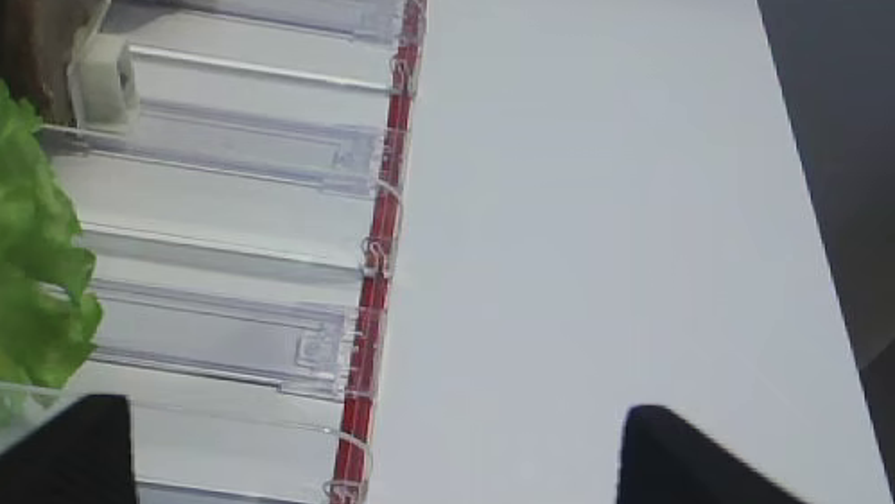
Query: The red strip at 357,454: how far in front of the fingers, along the direction the hand points, in meters?
Result: 0.165 metres.
